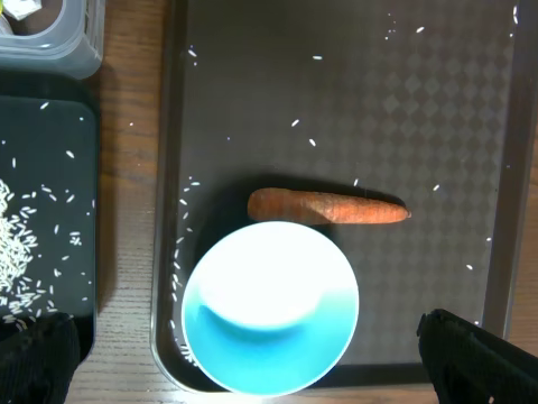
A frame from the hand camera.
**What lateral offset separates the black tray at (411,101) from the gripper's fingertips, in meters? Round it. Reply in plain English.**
With respect to the gripper tips, the lateral displacement of the black tray at (411,101) is 0.13 meters to the right.

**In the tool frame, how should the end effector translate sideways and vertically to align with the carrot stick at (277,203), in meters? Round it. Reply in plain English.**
To line the gripper up with the carrot stick at (277,203) in its own frame, it should move 0.02 meters to the right and 0.05 meters down.

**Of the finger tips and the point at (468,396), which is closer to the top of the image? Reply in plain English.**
The finger tips are nearer the top of the image than the point at (468,396).

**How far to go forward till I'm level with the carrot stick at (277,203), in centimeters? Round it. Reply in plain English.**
The approach depth from the fingertips to the carrot stick at (277,203) is about 18 centimeters.

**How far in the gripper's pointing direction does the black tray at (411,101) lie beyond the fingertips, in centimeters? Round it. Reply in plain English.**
The along-axis distance from the fingertips to the black tray at (411,101) works out to 23 centimeters.

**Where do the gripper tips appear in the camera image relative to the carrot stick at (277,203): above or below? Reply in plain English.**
The gripper tips appear below the carrot stick at (277,203) in the camera image.

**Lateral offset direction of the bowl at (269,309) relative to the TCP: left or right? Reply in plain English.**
The lateral correction needed for the bowl at (269,309) is to the right.

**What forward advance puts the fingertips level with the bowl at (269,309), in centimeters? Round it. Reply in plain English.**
For the fingertips to be even with the bowl at (269,309), the arm must advance 15 centimeters.

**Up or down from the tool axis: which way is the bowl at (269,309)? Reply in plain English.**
In the end effector's frame, the vertical direction toward the bowl at (269,309) is down.

